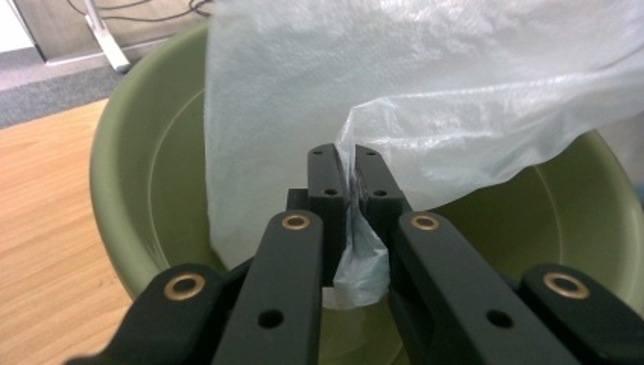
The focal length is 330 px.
Operator: camera to the spot at pixel (508,172) distance pls
Use a full sentence.
Robot: The spot at pixel (508,172) has a depth from the camera of 12.5 cm.
Operator: Report the depth value at the spot at pixel (146,209). Use a full sentence.
Robot: From where the picture was taken, the spot at pixel (146,209) is about 13.2 cm away.
Operator: Estimate the camera's range to the bag @ (456,92). Use a full sentence.
Robot: The bag @ (456,92) sits 12.8 cm from the camera.
Operator: Of the spot at pixel (530,206) and the spot at pixel (306,81), which sits deeper in the scene? Use a full sentence.
Robot: Of the spot at pixel (530,206) and the spot at pixel (306,81), the more distant from the viewpoint is the spot at pixel (530,206).
Operator: depth of the spot at pixel (573,196)
Use a full sentence.
Robot: The estimated depth of the spot at pixel (573,196) from the camera is 14.8 cm.
